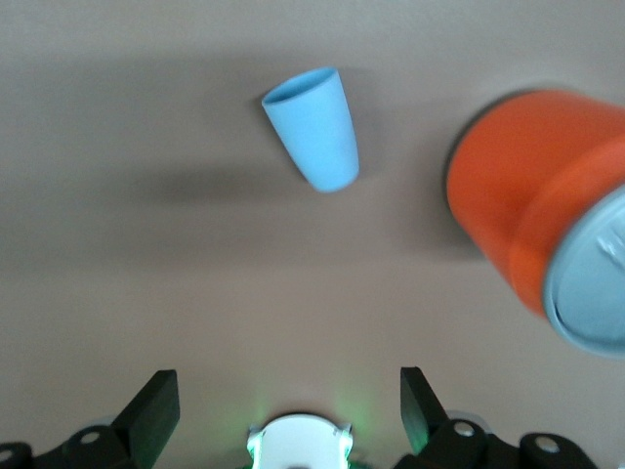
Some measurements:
depth of the cup at [307, 109] (metres)	0.336
the orange can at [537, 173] along-axis offset from fingertips (metres)	0.131
wrist cam up-down from the gripper axis to the cup at [307, 109] (metres)	up by 0.151
